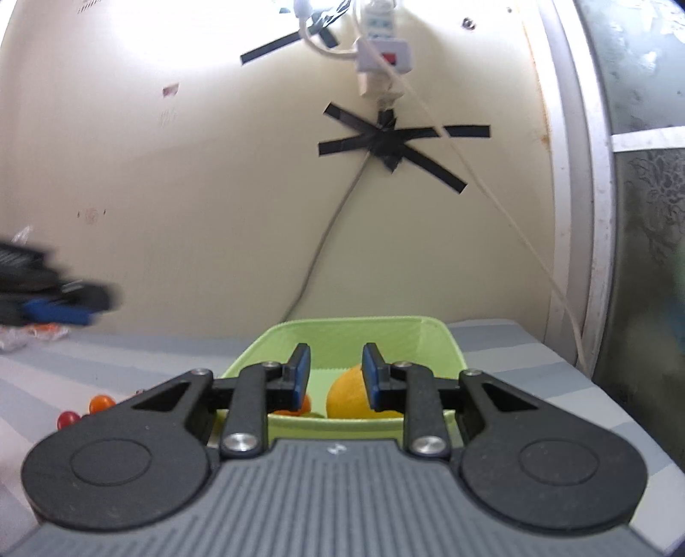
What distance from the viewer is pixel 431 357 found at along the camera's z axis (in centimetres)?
28.3

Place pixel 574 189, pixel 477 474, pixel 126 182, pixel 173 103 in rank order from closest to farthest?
pixel 477 474
pixel 574 189
pixel 173 103
pixel 126 182

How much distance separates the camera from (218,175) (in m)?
0.42

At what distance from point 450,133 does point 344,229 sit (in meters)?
0.20

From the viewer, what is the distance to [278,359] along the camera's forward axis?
1.004 ft

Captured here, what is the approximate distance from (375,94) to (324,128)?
0.08 m

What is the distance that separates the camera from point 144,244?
1.476 feet

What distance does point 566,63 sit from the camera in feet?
0.96

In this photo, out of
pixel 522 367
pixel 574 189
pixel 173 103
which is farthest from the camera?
pixel 173 103

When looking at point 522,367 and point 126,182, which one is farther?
point 126,182

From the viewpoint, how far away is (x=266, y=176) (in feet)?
1.36

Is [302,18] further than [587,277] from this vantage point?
No

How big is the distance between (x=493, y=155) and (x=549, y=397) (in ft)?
1.06

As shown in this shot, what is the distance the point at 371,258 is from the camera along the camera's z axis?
1.409 ft

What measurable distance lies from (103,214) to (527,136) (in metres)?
0.70

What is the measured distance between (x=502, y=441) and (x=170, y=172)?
1.646 ft

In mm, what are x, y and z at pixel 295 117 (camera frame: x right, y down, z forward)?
(-52, -213, 395)

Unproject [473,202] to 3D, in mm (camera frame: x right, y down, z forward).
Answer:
(192, -100, 402)

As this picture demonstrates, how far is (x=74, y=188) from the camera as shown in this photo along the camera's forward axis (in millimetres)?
437

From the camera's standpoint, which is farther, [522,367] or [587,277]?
[587,277]

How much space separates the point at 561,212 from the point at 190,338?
60.2 cm

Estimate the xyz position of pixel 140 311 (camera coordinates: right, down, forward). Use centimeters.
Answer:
(-33.4, 6.4, 47.6)

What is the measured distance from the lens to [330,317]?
45.1cm
